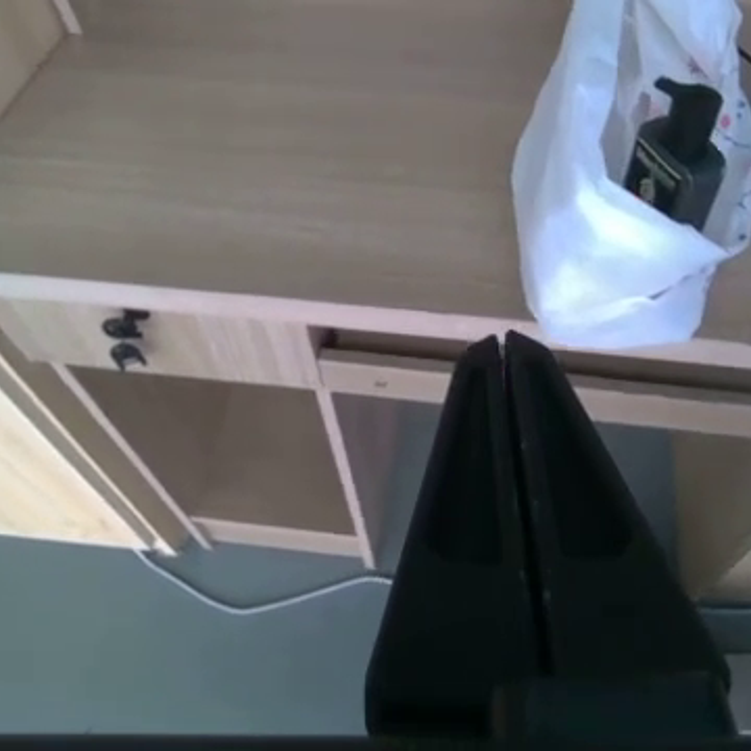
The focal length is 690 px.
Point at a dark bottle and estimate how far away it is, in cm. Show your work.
Pixel: (676, 163)
Opposite edges: (639, 135), (724, 165)
Apparent size = sqrt((724 - 639)^2 + (165 - 135)^2) = 90 px
Real size: about 5.9 cm
Distance = focal length * real size / apparent size = 690 * 5.9 / 90 = 45.2 cm
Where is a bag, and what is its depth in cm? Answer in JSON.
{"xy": [616, 263], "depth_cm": 41.8}
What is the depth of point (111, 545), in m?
1.15
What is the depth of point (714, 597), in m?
1.03
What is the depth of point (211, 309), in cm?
52.1
